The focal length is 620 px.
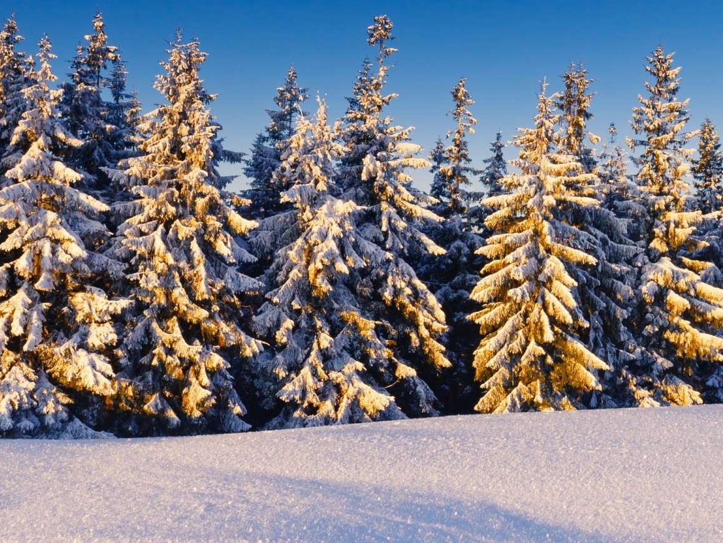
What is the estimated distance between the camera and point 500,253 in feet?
68.9

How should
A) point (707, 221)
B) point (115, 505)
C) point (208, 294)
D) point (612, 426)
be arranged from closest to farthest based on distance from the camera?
point (115, 505)
point (612, 426)
point (208, 294)
point (707, 221)

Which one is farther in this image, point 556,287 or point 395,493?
point 556,287

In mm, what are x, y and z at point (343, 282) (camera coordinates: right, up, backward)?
(-582, -362, -20721)

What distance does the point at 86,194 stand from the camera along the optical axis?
19361 millimetres

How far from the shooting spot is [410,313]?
67.9 feet

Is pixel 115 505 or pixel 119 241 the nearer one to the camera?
pixel 115 505

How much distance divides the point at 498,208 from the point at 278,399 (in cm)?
1099

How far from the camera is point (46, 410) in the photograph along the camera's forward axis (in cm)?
1667

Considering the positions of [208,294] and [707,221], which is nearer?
[208,294]

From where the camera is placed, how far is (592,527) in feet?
20.5

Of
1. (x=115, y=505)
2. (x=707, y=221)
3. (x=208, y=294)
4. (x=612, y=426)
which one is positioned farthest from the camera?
(x=707, y=221)

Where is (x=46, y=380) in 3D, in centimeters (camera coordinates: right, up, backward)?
(-843, -289, -1706)

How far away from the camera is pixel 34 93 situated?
18.0 metres

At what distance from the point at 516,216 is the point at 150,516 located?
17227 mm

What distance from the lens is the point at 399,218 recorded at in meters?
20.7

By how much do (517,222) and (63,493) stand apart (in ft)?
57.3

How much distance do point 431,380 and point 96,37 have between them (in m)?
20.0

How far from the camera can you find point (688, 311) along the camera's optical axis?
903 inches

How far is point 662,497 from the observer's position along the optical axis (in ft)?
23.0

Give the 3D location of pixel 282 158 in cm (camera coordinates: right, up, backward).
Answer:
(-270, 390, -2124)

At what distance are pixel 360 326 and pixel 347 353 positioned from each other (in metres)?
1.04

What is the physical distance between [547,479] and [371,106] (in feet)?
53.7
